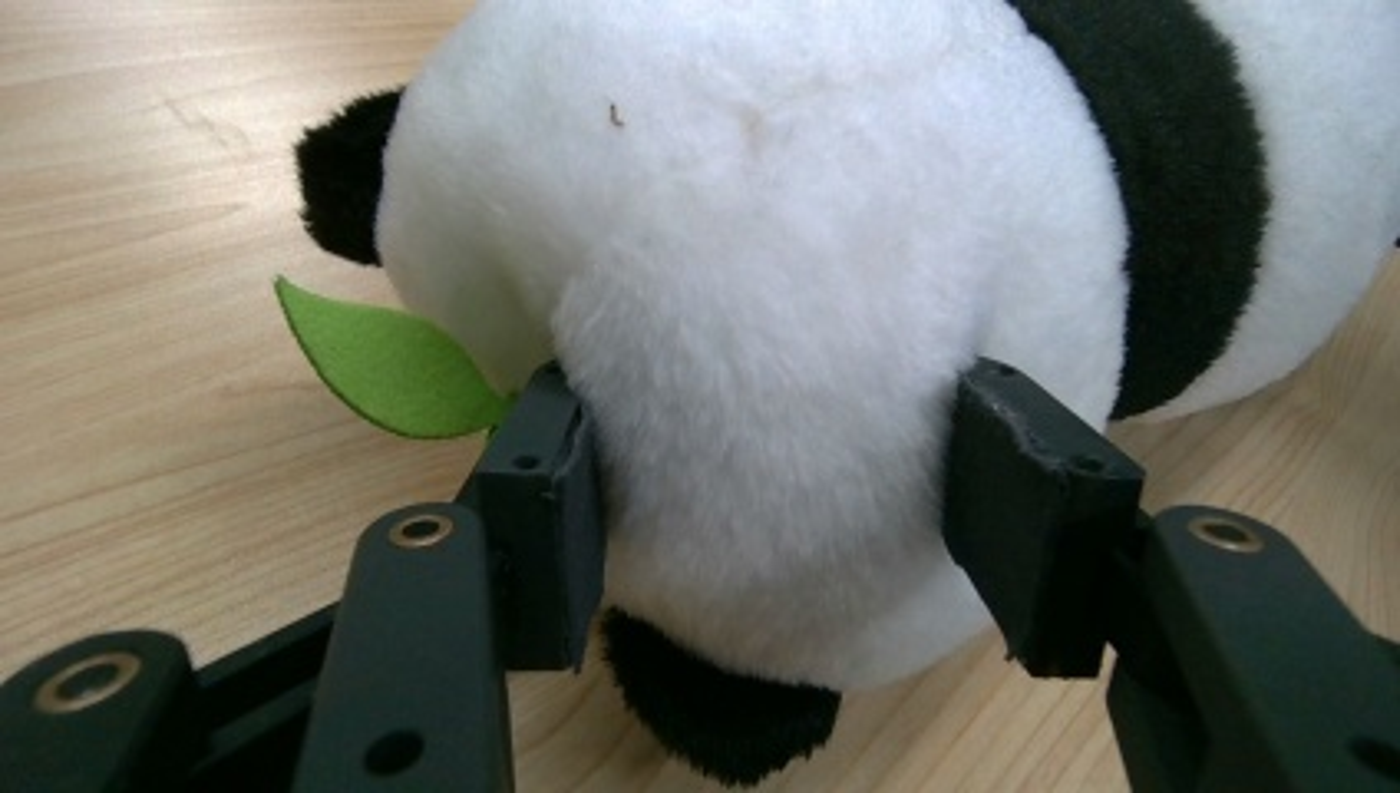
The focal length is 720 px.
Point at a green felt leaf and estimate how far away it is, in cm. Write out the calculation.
Location: (387, 361)
Edges: (356, 411), (405, 314)
Apparent size = √((405 − 356)² + (411 − 314)²) = 109 px
Physical size ≈ 1.7 cm
Distance = focal length × physical size / apparent size = 720 × 1.7 / 109 = 11.2 cm
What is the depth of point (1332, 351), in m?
0.300
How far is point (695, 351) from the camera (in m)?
0.080
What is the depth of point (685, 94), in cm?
8.2
